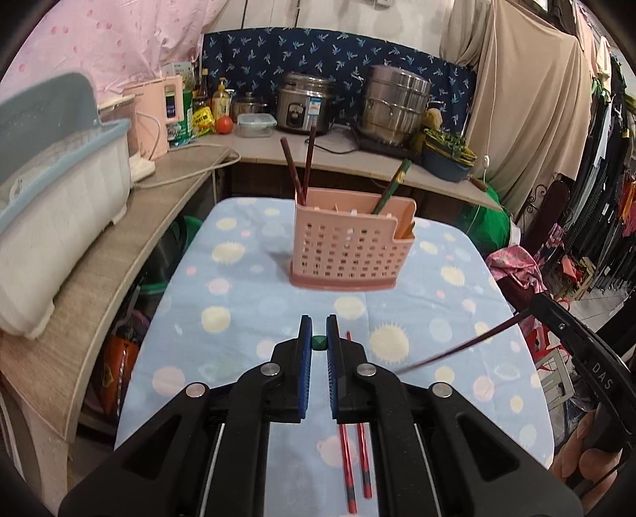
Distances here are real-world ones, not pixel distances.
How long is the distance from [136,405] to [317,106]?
3.467 ft

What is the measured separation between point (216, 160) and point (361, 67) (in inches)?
35.62

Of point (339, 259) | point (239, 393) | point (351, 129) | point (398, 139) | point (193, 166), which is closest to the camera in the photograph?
point (239, 393)

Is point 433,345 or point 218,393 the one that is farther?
point 433,345

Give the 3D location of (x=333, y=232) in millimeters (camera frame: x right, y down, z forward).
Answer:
(20, -35, 329)

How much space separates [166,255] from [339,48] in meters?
1.169

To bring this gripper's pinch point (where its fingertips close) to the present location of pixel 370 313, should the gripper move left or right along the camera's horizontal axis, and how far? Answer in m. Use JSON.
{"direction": "right", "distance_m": 0.082}

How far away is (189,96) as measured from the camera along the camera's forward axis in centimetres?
62.4

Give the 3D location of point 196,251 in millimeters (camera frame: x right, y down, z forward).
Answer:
(-232, -13, 425)

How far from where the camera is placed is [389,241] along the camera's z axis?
0.346m

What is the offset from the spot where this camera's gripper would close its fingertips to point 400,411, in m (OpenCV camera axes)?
(0.022, 0.006, -0.078)

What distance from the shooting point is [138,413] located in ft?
0.652

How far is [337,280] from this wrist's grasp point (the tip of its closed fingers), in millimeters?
266

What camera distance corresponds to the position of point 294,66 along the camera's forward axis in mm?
935

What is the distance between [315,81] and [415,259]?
799mm

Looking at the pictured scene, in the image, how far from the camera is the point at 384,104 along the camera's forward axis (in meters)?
0.769

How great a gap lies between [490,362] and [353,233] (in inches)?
12.94

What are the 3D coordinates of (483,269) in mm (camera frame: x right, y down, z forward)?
(413, 27, 511)

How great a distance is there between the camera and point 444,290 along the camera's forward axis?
17.03 inches

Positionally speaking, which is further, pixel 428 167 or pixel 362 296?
pixel 428 167

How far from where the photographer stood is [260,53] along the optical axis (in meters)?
0.874

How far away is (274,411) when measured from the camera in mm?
61

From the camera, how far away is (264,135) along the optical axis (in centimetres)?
85.5

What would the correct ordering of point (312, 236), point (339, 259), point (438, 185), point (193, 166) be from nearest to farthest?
point (312, 236)
point (339, 259)
point (193, 166)
point (438, 185)

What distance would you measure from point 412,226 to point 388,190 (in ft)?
0.240

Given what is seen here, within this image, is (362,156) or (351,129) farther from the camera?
(351,129)

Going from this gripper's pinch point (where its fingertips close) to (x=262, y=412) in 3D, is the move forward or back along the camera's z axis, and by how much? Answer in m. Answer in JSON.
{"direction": "back", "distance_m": 0.075}
